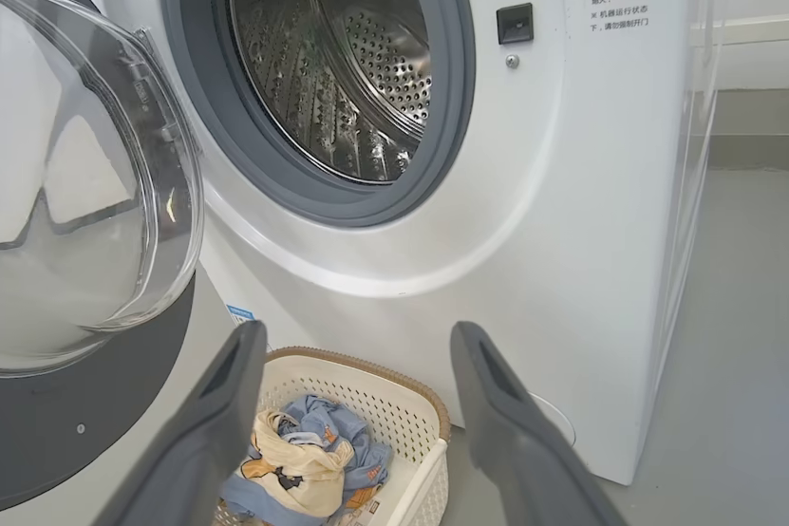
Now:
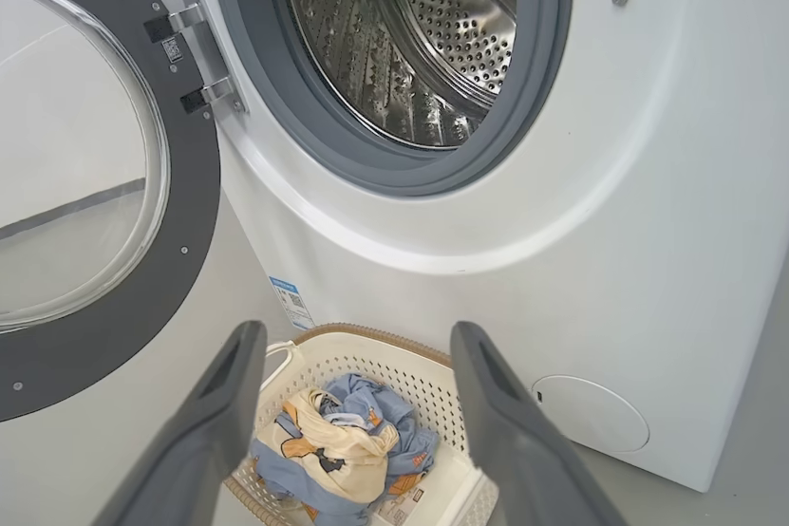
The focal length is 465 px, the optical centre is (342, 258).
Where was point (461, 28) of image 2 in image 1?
[399, 72]
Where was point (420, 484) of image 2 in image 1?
[375, 496]
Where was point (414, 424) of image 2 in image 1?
[368, 440]
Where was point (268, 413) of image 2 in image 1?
hidden
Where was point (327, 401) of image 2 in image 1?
[284, 421]
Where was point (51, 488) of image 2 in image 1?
out of view
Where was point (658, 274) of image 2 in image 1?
[564, 291]
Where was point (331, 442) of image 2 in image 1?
[289, 461]
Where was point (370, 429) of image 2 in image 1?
[326, 446]
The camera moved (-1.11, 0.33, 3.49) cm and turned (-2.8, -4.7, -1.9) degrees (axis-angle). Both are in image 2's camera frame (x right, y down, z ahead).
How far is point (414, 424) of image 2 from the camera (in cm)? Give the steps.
Same point in image 1: (368, 440)
Lens distortion: small
Without the rotation = (368, 440) rotated by (2.8, 4.7, 1.9) degrees = (400, 417)
Disparity in x = 400 - 414 = -14 px
Pixels from centre = 400 - 342 = 58 px
Depth = (focal length × move right - pixels from centre × move ahead) / disparity = (465 × (-1.11) - 58 × 3.49) / (-14) = (-516.15 - 202.42) / (-14) = -718.57 / (-14) = 51.3 cm
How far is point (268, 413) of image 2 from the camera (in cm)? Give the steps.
Same point in image 1: hidden, so can't triangulate
Depth ≈ 52.3 cm
